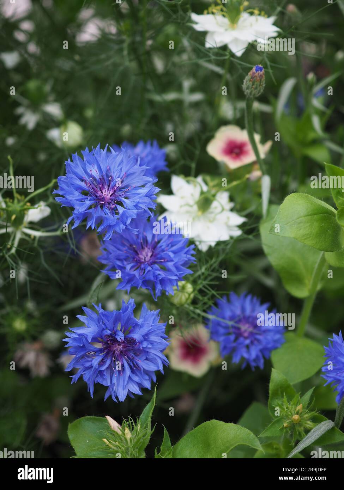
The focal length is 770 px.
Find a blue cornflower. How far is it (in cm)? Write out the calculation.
Location: (118, 349)
Edges: (68, 353), (168, 342)
Span in the image = √((168 − 68)² + (353 − 342)²) = 101 px
Physical span ≈ 3.7 cm
Distance from the camera = focal length × physical span ÷ span in the image = 770 × 3.7 ÷ 101 = 28.2 cm
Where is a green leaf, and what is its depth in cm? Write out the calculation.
Location: (290, 257)
Edges: (265, 218), (309, 293)
Span in the image = √((309 − 265)² + (293 − 218)²) = 87 px
Physical span ≈ 3.8 cm
Distance from the camera = focal length × physical span ÷ span in the image = 770 × 3.8 ÷ 87 = 33.6 cm
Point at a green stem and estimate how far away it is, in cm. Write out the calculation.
Location: (311, 296)
Edges: (299, 336), (323, 252)
Span in the image = √((323 − 299)² + (336 − 252)²) = 87 px
Physical span ≈ 3.9 cm
Distance from the camera = focal length × physical span ÷ span in the image = 770 × 3.9 ÷ 87 = 34.5 cm
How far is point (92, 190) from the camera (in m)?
0.292
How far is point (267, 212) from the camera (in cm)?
34.9
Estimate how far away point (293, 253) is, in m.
0.343
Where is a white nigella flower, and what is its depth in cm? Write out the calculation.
Location: (234, 28)
Edges: (193, 25), (277, 31)
Span in the image = √((277 − 193)² + (31 − 25)²) = 84 px
Physical span ≈ 3.8 cm
Distance from the camera = focal length × physical span ÷ span in the image = 770 × 3.8 ÷ 84 = 34.8 cm
